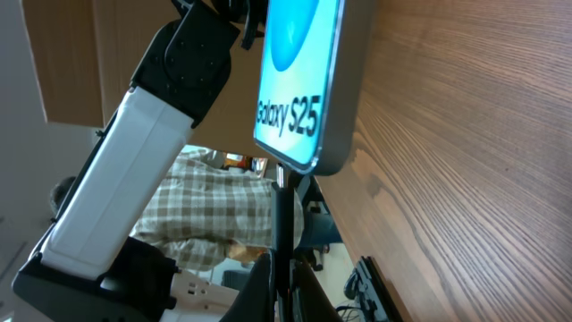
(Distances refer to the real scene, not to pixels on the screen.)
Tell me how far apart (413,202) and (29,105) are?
387.4 cm

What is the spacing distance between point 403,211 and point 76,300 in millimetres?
439

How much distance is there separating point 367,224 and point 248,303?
54.1 cm

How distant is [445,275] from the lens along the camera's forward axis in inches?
14.91

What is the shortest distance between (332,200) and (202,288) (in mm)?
450

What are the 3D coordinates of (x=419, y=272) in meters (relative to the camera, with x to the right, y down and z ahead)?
(0.200, 0.164, 0.422)

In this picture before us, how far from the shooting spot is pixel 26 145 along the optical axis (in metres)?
3.108

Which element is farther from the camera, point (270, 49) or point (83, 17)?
point (83, 17)

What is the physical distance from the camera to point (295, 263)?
8.2 cm

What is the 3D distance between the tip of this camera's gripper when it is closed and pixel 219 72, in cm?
16.8

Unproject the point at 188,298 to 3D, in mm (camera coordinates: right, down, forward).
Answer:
(-105, 152, 318)

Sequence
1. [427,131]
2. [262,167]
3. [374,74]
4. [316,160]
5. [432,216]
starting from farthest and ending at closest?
[262,167], [374,74], [427,131], [432,216], [316,160]

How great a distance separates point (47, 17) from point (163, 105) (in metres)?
0.640

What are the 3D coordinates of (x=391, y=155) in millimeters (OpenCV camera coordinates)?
(194, -9, 522)

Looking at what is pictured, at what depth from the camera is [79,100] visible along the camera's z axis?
0.717 meters

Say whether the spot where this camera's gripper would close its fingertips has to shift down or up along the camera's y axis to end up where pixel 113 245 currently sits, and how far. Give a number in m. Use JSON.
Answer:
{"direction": "down", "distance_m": 0.039}

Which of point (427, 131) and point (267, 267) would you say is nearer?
point (267, 267)

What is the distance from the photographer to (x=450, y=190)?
1.274ft

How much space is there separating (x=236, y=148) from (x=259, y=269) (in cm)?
75.9

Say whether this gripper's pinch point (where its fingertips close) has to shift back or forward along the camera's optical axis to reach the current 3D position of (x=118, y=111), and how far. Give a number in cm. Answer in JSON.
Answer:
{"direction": "forward", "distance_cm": 12.4}

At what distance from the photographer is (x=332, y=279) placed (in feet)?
7.341

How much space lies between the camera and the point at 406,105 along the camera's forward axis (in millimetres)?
499

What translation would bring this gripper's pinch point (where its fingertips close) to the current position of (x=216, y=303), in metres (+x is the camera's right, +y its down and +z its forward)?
(-0.077, 0.133, 0.243)

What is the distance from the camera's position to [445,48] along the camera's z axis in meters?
0.430

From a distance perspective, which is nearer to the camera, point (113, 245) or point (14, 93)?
point (113, 245)

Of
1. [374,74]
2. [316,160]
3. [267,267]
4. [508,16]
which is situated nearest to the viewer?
[316,160]

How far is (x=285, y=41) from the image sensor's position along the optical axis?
8.7 centimetres
